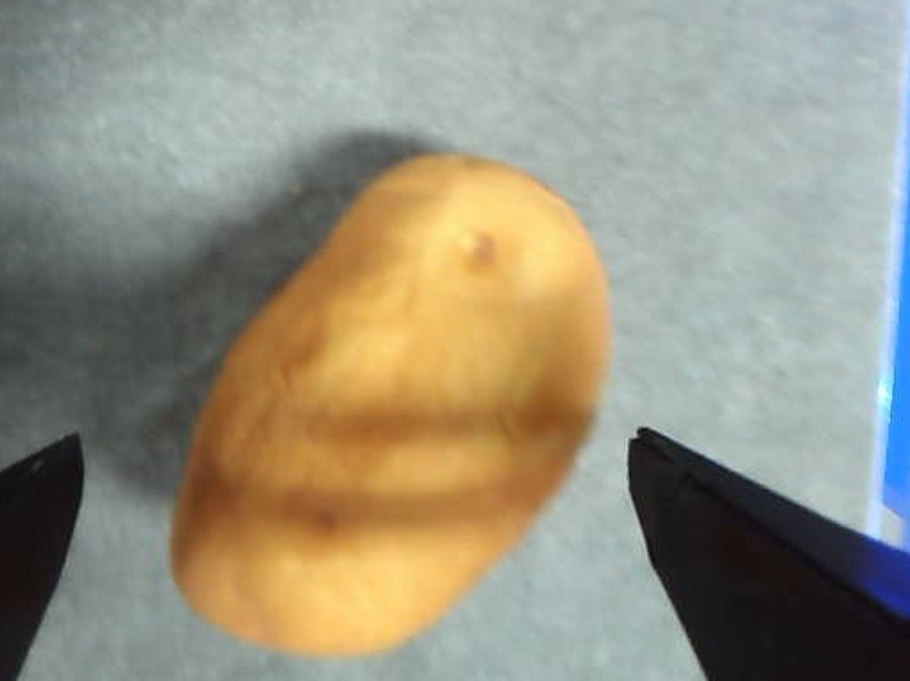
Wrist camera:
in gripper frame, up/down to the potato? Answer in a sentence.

In the gripper frame, the potato's up/down displacement from the approach line is 1.4cm up.

